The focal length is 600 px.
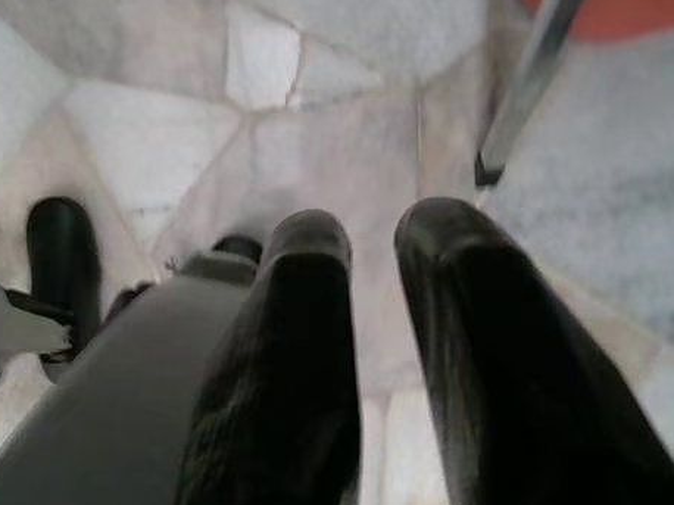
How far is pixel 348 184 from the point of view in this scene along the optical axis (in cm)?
62.3

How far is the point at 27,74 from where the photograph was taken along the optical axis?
23.24 inches

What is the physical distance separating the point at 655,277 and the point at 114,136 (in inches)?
23.04

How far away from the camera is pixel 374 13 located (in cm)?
60.6

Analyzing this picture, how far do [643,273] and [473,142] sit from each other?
0.226 meters

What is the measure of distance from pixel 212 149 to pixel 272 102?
0.261 ft

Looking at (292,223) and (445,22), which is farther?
(445,22)

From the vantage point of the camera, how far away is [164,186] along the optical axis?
2.006ft

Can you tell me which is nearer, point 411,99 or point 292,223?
point 292,223

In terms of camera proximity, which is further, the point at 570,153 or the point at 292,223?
the point at 570,153

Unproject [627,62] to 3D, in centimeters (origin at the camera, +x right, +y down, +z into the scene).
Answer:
(29.7, -19.5, 62.6)

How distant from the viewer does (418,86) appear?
616mm

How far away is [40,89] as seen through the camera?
59.3 centimetres

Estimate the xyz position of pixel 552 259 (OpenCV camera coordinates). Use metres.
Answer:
(0.224, 0.007, 0.643)

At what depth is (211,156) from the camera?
0.612m

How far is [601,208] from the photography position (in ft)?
2.101

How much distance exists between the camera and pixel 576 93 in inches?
24.63

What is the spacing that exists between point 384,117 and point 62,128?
33.7 cm

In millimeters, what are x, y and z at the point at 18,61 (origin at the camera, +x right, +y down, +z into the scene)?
(-332, -199, 588)

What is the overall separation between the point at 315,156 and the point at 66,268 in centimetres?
27.8
